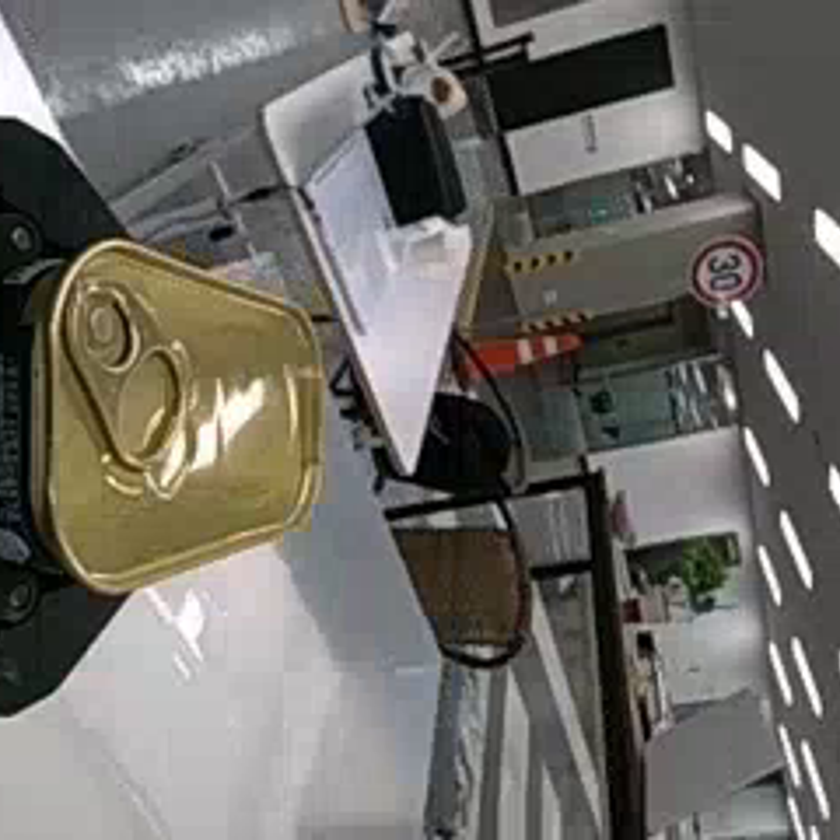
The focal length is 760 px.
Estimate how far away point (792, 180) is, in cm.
580.2
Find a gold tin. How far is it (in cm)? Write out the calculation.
Location: (173, 463)
Edges: (173, 573), (180, 265)
Size in the image = √((180 − 173)² + (573 − 265)²) = 308 px
Real size ≈ 5.9 cm
Distance from the camera = focal length × real size / size in the image = 760 × 5.9 / 308 = 14.6 cm
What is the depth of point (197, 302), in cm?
15.0
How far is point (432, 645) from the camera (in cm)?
56.0
